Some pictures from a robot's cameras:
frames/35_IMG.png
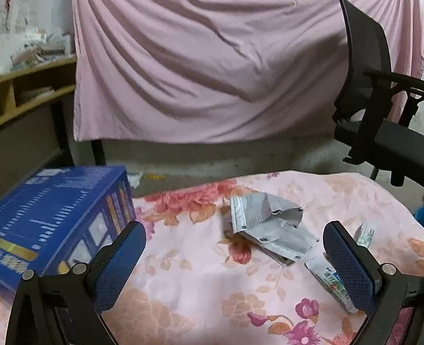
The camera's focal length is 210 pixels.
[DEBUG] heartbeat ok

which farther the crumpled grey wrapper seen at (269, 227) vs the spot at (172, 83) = the spot at (172, 83)
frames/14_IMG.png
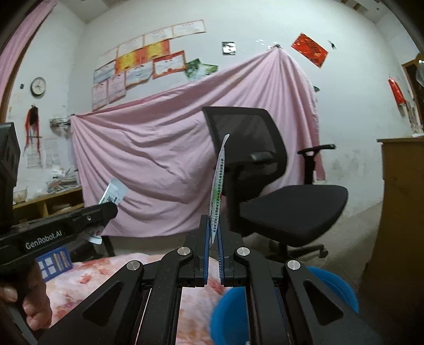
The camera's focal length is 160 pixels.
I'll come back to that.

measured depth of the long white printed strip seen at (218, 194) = 113 mm
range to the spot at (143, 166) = 1062 mm
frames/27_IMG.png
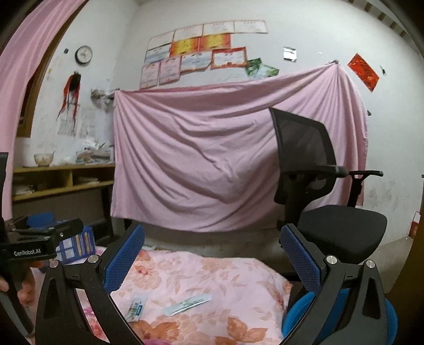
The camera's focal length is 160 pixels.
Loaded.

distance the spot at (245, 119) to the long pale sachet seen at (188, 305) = 1000 mm
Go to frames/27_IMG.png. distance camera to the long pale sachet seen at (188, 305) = 198 mm
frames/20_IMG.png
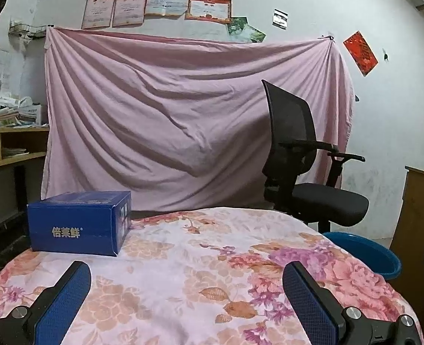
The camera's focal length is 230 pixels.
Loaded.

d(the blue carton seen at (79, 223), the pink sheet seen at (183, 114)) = 1026 mm
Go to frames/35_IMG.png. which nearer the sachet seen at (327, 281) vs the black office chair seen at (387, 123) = the sachet
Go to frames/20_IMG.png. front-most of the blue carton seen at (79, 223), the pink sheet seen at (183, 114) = the blue carton
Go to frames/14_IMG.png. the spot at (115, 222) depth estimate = 1067 mm
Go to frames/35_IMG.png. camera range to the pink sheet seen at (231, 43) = 799 mm
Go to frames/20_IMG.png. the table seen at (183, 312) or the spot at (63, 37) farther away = the spot at (63, 37)
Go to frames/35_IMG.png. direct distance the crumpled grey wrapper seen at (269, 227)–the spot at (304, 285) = 68 mm
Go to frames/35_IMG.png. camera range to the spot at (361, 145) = 493 mm
